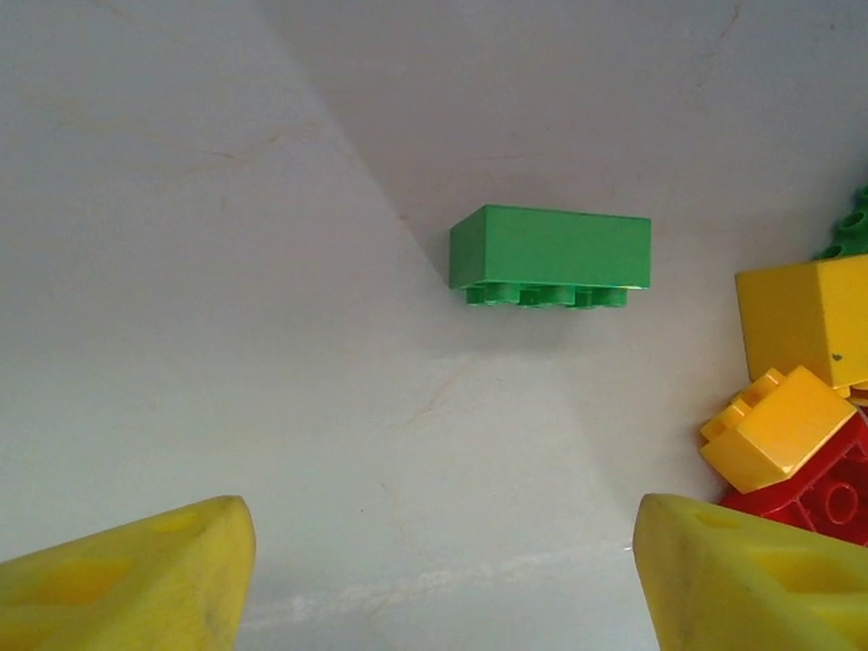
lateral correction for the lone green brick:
right
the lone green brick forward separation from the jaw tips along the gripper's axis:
0.06 m
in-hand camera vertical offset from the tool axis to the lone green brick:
up by 0.03 m
